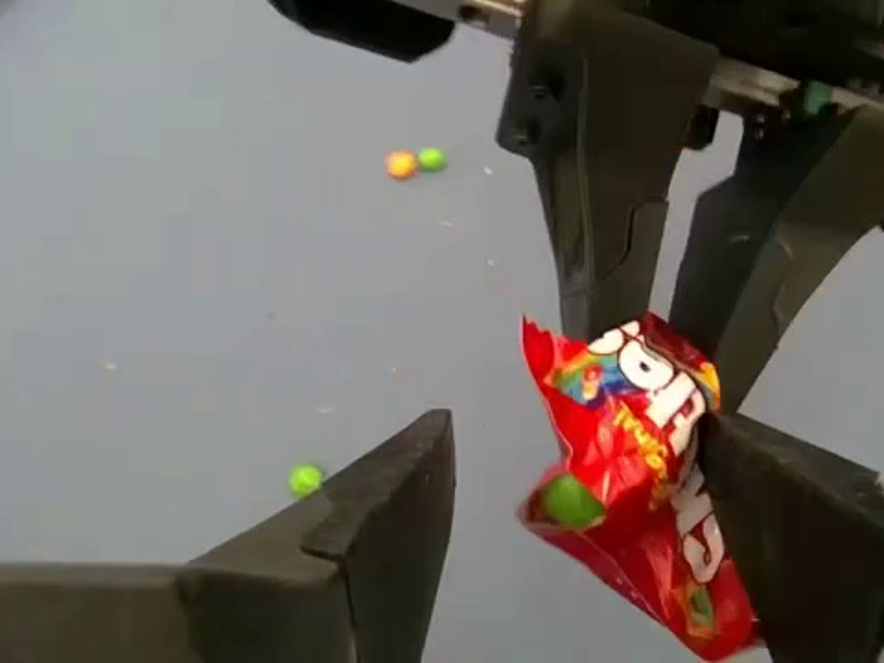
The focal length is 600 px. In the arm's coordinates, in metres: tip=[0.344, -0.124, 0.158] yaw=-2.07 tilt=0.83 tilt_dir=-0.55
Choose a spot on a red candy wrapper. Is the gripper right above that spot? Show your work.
Red candy wrapper: pixel (617, 507)
Going straight down, the gripper lands at: (573, 441)
Gap right in the image ≈ 0.005 m
Gap up in the image ≈ -0.015 m
Image right, in the arm's axes = (cos(yaw), sin(yaw)) = (cos(-2.07), sin(-2.07)) = (-0.479, -0.878)
Image up, in the arm's axes = (-sin(yaw), cos(yaw)) = (0.878, -0.479)
Move = gap right × image right + gap up × image up = 0.005 × (-0.479, -0.878) + (-0.015) × (0.878, -0.479) = (-0.016, 0.003) m
Target = tip + move = (0.344, -0.124) + (-0.016, 0.003) = (0.328, -0.121) m
Length of the move = √((-0.016)² + 0.003²) = 0.016 m
Lined up (within 0.02 m)? 0.016 < 0.02, so yes
